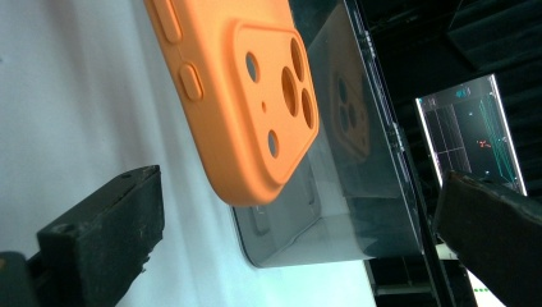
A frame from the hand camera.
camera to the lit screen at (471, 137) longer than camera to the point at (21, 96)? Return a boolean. True
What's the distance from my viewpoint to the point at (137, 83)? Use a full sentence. The distance from the camera to the point at (137, 83) comes out to 13.6 centimeters.
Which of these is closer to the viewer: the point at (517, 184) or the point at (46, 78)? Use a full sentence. Between the point at (517, 184) and the point at (46, 78), the one that comes first in depth is the point at (46, 78).
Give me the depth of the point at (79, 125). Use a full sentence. The scene depth at the point at (79, 125) is 10.6 centimeters.
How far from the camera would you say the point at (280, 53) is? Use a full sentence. From where the picture was taken, the point at (280, 53) is about 8.3 centimeters away.
